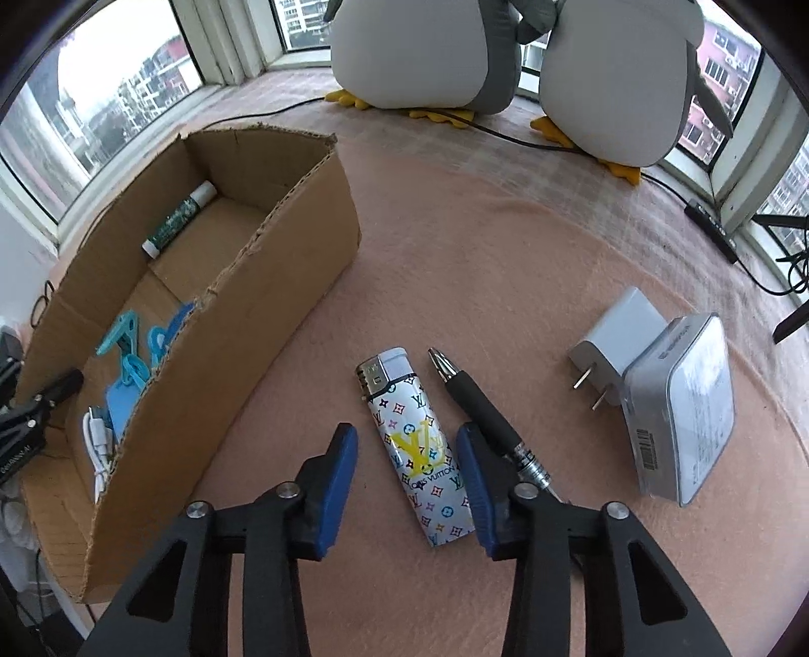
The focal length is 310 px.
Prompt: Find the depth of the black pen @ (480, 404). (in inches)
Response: Around 4.8 inches.

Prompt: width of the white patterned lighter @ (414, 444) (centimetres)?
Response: Around 2.3 centimetres across.

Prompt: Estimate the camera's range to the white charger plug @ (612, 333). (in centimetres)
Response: Somewhere near 11.4 centimetres.

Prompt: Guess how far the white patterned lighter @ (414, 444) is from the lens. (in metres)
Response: The camera is 0.116 metres from the white patterned lighter @ (414, 444).

